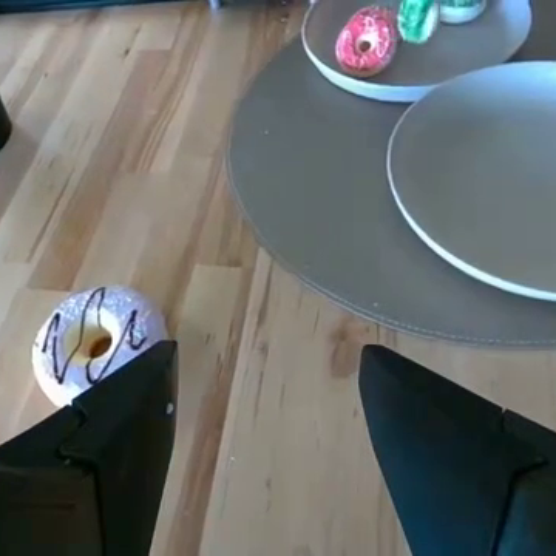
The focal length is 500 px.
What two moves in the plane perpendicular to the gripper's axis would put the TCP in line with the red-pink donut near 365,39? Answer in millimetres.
Move 104 millimetres right and 108 millimetres up.
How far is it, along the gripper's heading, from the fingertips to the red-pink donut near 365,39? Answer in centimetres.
Approximately 39 centimetres.
